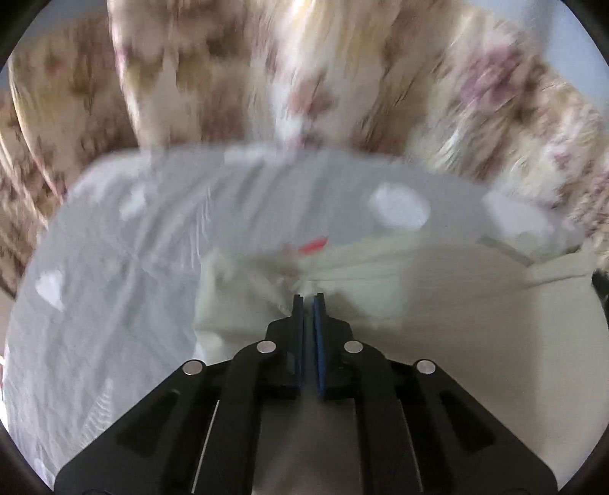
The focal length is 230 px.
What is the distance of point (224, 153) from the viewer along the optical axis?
22.8cm

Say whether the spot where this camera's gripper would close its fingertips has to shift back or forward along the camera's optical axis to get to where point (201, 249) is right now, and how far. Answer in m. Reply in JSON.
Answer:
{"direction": "forward", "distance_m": 0.028}

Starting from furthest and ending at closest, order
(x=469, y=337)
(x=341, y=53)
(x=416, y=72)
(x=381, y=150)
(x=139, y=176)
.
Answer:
(x=381, y=150) > (x=416, y=72) > (x=139, y=176) > (x=341, y=53) > (x=469, y=337)

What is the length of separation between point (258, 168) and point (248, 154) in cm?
2.9

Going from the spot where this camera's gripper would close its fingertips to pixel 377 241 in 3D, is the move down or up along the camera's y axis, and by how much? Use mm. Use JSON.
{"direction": "up", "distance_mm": 37}

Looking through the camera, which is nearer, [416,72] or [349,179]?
[349,179]

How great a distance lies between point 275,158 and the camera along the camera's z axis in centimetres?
22.5

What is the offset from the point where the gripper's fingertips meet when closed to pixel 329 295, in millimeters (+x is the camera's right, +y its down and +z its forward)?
(15, -4, 10)

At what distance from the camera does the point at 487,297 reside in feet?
0.467

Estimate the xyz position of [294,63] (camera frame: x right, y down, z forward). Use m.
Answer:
(-0.010, -0.168, 0.172)

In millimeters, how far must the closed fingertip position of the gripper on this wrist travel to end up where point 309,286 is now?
17

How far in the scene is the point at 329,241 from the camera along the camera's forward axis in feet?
0.559

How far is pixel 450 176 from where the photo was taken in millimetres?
243

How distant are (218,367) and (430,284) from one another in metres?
0.142

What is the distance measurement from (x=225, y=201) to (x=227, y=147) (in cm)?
8.7

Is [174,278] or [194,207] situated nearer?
[174,278]

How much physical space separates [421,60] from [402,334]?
34.4cm

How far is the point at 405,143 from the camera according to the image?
1.132 ft

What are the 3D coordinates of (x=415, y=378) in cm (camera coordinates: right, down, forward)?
(3.6, 4.4, 6.1)

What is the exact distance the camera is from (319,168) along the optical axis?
220 millimetres

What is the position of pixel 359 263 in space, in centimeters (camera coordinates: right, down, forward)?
(3.8, 1.3, 15.9)

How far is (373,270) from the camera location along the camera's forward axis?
15.5 cm

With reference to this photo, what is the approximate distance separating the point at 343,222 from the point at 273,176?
3.10 inches

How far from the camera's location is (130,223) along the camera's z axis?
16.8cm

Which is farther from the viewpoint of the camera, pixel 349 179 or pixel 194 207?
pixel 349 179

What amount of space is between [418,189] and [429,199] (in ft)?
0.054

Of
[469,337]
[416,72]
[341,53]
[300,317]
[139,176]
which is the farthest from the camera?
[416,72]
